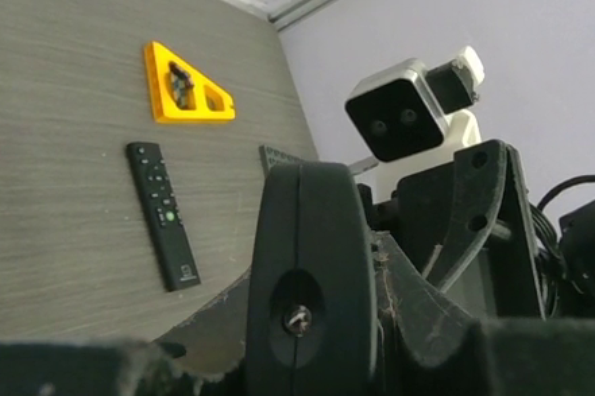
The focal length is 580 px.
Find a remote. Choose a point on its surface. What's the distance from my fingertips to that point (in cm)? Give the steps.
Where the fingertips would meet: pixel (334, 240), depth ≈ 14.9 cm
Remote: pixel (146, 160), depth ≈ 57.4 cm
Ahead = object depth - fingertip depth = 57.4 - 14.9 = 42.5 cm
Right of the fingertips ≈ -19.4 cm
Down from the fingertips ≈ -2.6 cm
Distance = √(ahead² + right² + down²) = √(42.5² + (-19.4)² + (-2.6)²) = 46.8 cm
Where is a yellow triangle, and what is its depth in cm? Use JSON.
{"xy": [189, 99], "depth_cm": 66.4}
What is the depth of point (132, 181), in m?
0.57
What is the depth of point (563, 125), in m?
0.81
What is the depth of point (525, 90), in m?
0.83
